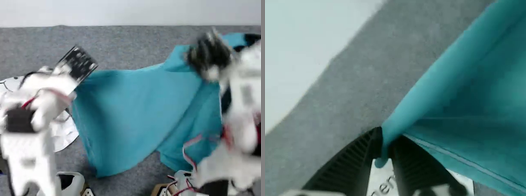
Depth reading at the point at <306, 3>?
390 millimeters

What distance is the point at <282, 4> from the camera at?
372 millimeters

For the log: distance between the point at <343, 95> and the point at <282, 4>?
216 millimeters

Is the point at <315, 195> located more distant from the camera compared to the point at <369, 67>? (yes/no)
no

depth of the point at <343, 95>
462 millimeters

